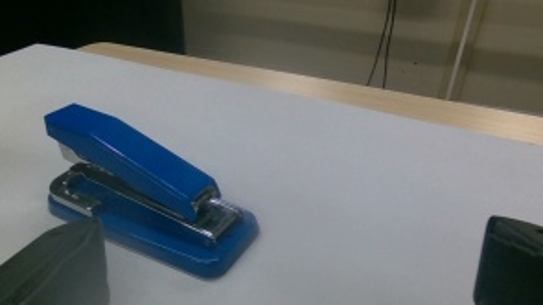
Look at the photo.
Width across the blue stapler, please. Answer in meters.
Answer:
0.058 m
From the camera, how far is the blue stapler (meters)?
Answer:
0.225 m
